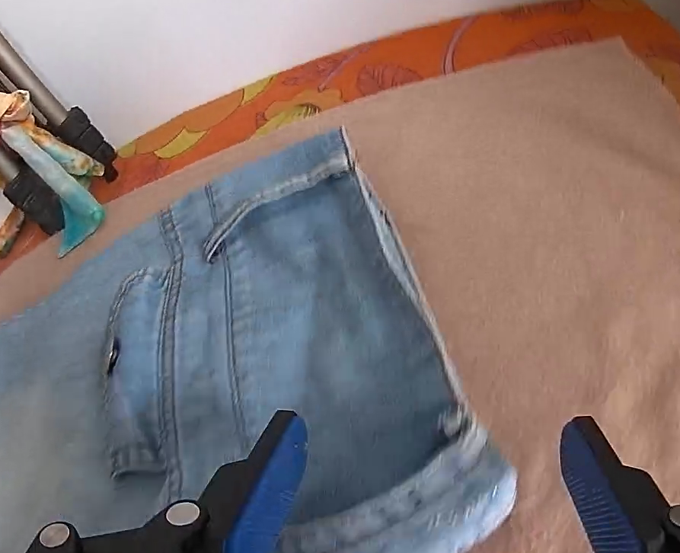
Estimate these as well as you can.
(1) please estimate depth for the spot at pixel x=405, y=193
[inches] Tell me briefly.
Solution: It's about 9.1 inches away.
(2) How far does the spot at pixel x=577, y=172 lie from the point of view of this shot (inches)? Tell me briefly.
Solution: It's roughly 8.0 inches from the lens.
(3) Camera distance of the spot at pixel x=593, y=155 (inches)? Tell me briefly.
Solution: Its depth is about 8.0 inches.
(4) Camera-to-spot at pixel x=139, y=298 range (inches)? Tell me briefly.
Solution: About 9.3 inches.
